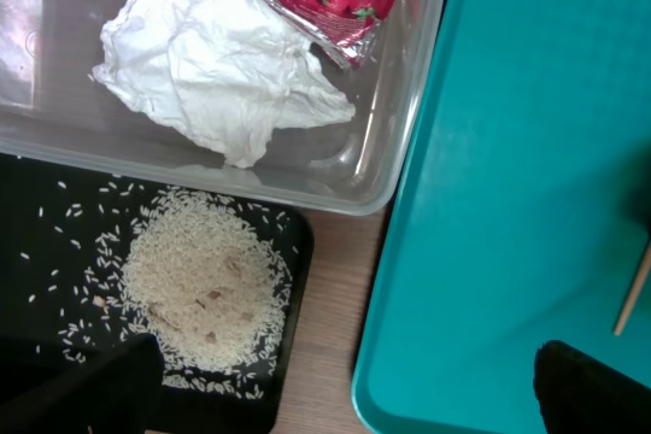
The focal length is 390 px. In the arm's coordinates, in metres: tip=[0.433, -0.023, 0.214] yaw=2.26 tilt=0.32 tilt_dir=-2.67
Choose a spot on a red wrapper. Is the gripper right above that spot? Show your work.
Red wrapper: at (340, 23)
Where the gripper would land: (329, 222)
Error right in the image ~ 0.006 m
Error up in the image ~ 0.138 m
Image right, in the arm's axes = (cos(yaw), sin(yaw)) = (cos(2.26), sin(2.26)) = (-0.636, 0.772)
Image up, in the arm's axes = (-sin(yaw), cos(yaw)) = (-0.772, -0.636)
Move = error right * image right + error up * image up = 0.006 * (-0.636, 0.772) + 0.138 * (-0.772, -0.636) = (-0.110, -0.083) m
Target = tip + move = (0.433, -0.023) + (-0.110, -0.083) = (0.323, -0.106) m
Length of the move = sqrt((-0.110)**2 + (-0.083)**2) = 0.138 m
Lined up (within 0.02 m)? 0.138 >= 0.02, so no
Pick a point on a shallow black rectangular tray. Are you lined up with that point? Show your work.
Shallow black rectangular tray: at (10, 326)
Where the gripper would land: (329, 222)
Error right in the image ~ -0.253 m
Error up in the image ~ -0.084 m
Image right, in the arm's axes = (cos(yaw), sin(yaw)) = (cos(2.26), sin(2.26)) = (-0.636, 0.772)
Image up, in the arm's axes = (-sin(yaw), cos(yaw)) = (-0.772, -0.636)
Move = error right * image right + error up * image up = -0.253 * (-0.636, 0.772) + (-0.084) * (-0.772, -0.636) = (0.226, -0.142) m
Target = tip + move = (0.433, -0.023) + (0.226, -0.142) = (0.659, -0.165) m
Length of the move = sqrt(0.226**2 + (-0.142)**2) = 0.267 m
Lined up (within 0.02 m)? 0.267 >= 0.02, so no
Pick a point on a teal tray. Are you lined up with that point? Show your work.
Teal tray: at (570, 80)
Where the gripper would land: (329, 222)
Error right in the image ~ 0.187 m
Error up in the image ~ 0.114 m
Image right, in the arm's axes = (cos(yaw), sin(yaw)) = (cos(2.26), sin(2.26)) = (-0.636, 0.772)
Image up, in the arm's axes = (-sin(yaw), cos(yaw)) = (-0.772, -0.636)
Move = error right * image right + error up * image up = 0.187 * (-0.636, 0.772) + 0.114 * (-0.772, -0.636) = (-0.207, 0.072) m
Target = tip + move = (0.433, -0.023) + (-0.207, 0.072) = (0.226, 0.049) m
Length of the move = sqrt((-0.207)**2 + 0.072**2) = 0.219 m
Lined up (within 0.02 m)? 0.219 >= 0.02, so no
